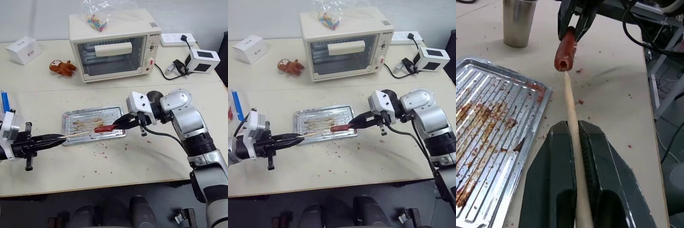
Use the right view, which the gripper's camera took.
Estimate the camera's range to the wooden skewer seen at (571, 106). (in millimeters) 119
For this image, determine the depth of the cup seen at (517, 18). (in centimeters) 36.4
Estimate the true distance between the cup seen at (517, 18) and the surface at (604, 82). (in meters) 0.196
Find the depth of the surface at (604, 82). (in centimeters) 38.3
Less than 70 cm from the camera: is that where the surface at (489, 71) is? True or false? True
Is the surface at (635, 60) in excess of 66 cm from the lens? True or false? False
